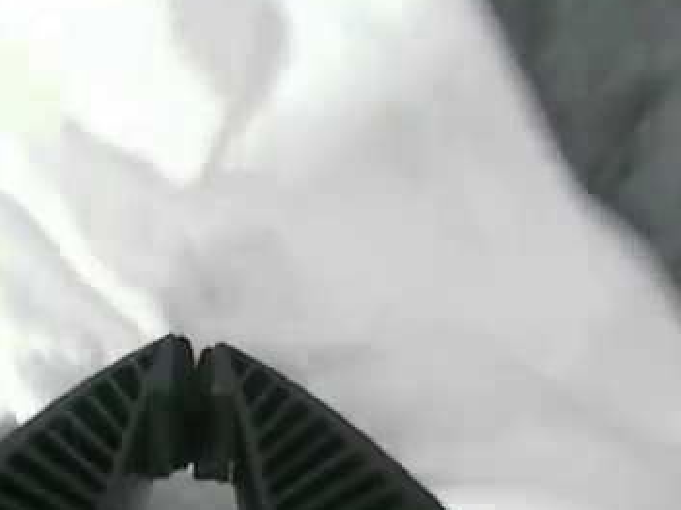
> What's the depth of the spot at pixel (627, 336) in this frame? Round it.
About 0.17 m
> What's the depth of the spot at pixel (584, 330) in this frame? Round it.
About 0.17 m
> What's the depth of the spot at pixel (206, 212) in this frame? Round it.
About 0.15 m
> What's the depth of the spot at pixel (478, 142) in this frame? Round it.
About 0.14 m
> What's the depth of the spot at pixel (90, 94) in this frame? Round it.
About 0.14 m
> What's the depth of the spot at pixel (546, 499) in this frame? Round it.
About 0.18 m
